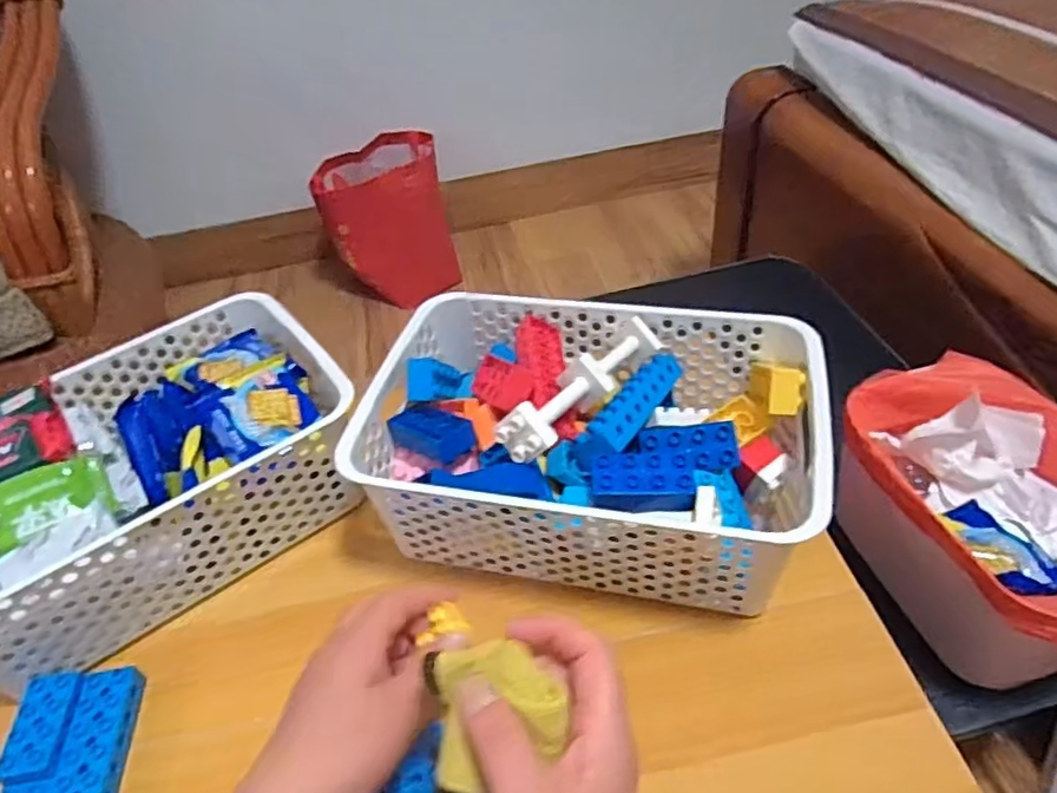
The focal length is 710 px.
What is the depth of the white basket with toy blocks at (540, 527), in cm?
51.9
